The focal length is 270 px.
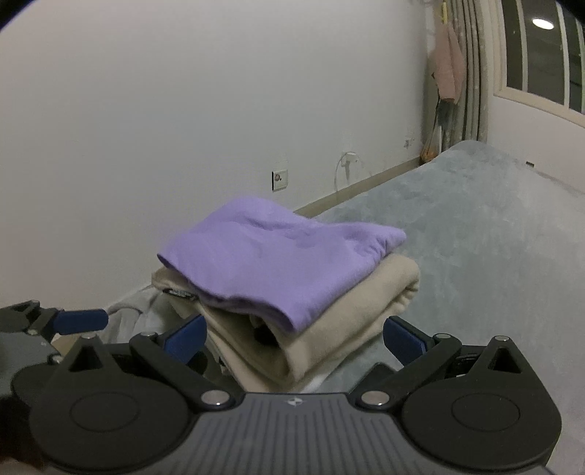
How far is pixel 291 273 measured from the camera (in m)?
0.190

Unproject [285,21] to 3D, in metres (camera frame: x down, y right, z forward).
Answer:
(-0.997, -0.043, 0.851)

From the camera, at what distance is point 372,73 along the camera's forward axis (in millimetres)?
1400

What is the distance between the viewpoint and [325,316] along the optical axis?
17.3 cm

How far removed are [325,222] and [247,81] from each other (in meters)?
0.787

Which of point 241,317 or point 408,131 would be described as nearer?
point 241,317

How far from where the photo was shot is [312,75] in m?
1.100

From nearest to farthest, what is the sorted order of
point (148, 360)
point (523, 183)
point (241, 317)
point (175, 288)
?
point (148, 360) → point (241, 317) → point (175, 288) → point (523, 183)

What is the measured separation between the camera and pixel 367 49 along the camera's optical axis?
4.194 ft

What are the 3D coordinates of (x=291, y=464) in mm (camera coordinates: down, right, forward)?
(38, -1, 39)

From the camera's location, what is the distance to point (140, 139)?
2.402 ft

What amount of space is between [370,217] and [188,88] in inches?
30.17

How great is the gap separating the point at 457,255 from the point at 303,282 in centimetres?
32.6

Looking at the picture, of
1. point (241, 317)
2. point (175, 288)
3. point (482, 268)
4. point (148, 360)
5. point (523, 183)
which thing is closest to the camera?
point (148, 360)

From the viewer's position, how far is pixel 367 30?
1203 mm

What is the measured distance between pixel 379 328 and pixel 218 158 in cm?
93.6

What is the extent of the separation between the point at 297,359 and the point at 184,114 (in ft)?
3.045

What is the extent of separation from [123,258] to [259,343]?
0.910m

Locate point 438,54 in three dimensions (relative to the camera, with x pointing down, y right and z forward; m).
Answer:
(-1.632, 1.181, 1.553)

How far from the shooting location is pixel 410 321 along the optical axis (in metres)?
0.279

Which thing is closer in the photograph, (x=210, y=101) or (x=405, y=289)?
(x=405, y=289)

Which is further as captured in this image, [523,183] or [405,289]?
[523,183]

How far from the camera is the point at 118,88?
0.593 metres
